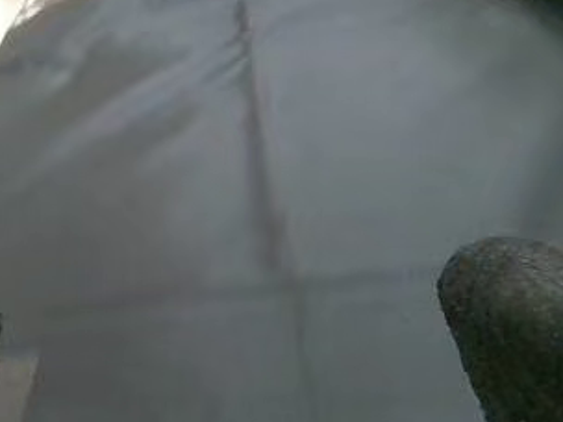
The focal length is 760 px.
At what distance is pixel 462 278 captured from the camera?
10.0cm

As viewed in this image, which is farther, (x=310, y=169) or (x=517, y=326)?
(x=310, y=169)

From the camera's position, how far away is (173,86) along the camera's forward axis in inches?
13.12

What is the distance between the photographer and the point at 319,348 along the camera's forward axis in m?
0.192

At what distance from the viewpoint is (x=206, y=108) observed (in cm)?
31.2

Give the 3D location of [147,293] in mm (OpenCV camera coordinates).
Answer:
(-39, 24, 215)

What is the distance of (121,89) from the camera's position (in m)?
0.336

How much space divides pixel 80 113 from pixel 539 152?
18.2 cm

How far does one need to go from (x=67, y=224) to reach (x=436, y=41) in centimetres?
18.4

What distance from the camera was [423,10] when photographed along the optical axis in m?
0.372

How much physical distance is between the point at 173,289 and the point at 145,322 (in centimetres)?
1.5

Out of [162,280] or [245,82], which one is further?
[245,82]

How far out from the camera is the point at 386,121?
0.286 m

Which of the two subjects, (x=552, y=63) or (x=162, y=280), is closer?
(x=162, y=280)

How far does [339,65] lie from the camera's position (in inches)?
13.09

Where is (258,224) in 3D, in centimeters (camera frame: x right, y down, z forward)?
(-0.8, 0.4, 23.8)

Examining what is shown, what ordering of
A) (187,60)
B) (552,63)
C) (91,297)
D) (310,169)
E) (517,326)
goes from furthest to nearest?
1. (187,60)
2. (552,63)
3. (310,169)
4. (91,297)
5. (517,326)

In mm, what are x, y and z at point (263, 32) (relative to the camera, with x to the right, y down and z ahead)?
(-10, -88, 374)

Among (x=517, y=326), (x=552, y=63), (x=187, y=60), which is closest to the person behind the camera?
(x=517, y=326)

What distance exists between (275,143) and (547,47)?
0.405ft

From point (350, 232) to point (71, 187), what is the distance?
105 mm

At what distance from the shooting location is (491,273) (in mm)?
94

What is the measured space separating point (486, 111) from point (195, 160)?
0.106m
